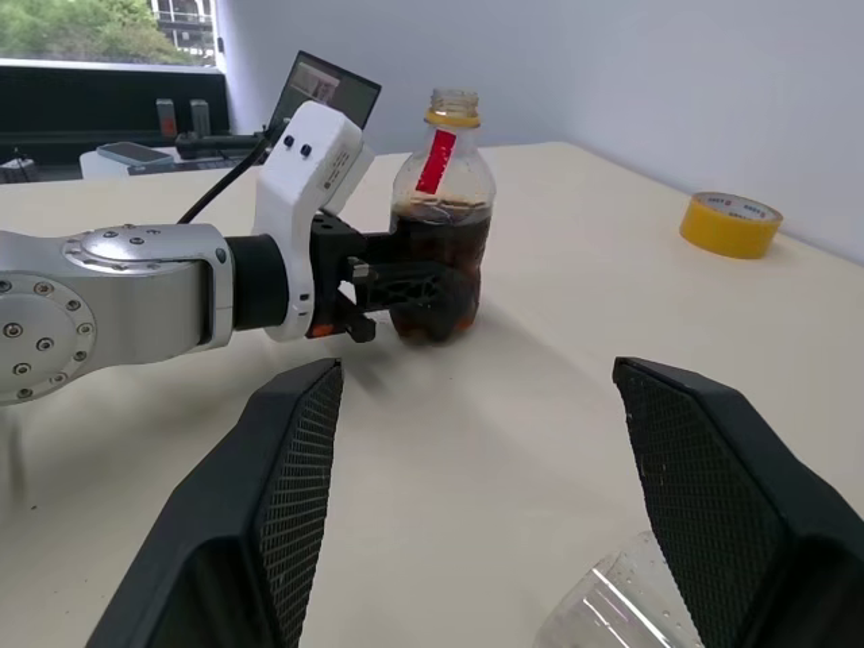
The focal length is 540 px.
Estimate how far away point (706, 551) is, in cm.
7.1
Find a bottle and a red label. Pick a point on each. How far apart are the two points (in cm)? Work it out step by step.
Bottle: at (446, 185), depth ≈ 30.7 cm
Red label: at (446, 141), depth ≈ 30.0 cm
Offset across the image ≈ 2.3 cm
Depth offset = 30.7 - 30.0 = 0.7 cm
Straight-line distance = √(offset across the image² + depth offset²) = √(2.3² + 0.7²) = 2.4 cm
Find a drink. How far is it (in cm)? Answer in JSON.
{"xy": [439, 230], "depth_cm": 31.4}
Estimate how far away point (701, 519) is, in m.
0.072
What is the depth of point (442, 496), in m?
0.268
